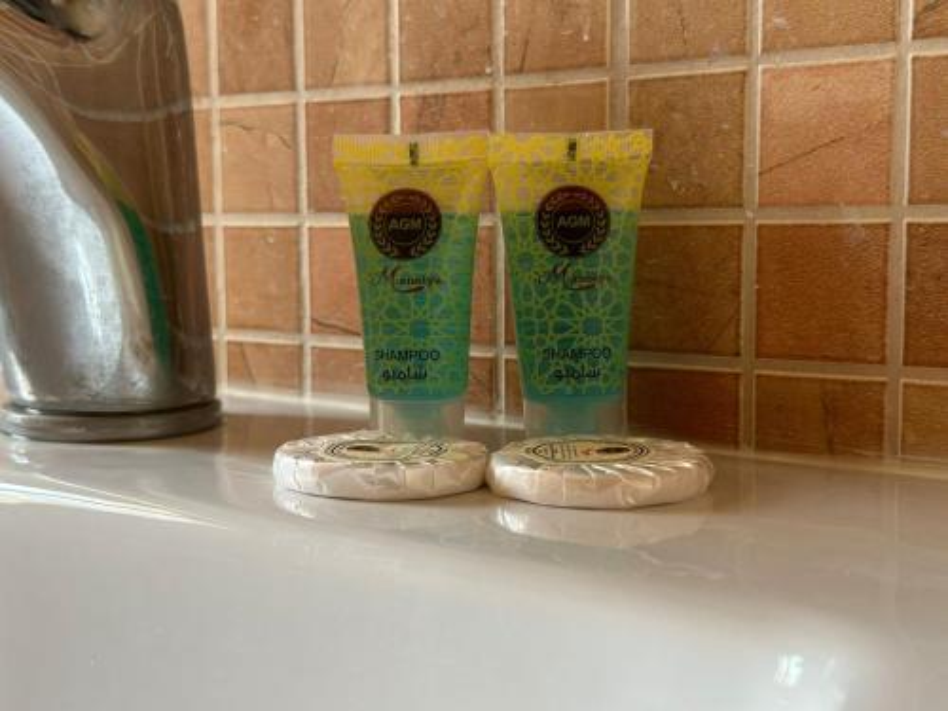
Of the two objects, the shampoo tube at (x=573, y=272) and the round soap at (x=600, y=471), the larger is the shampoo tube.
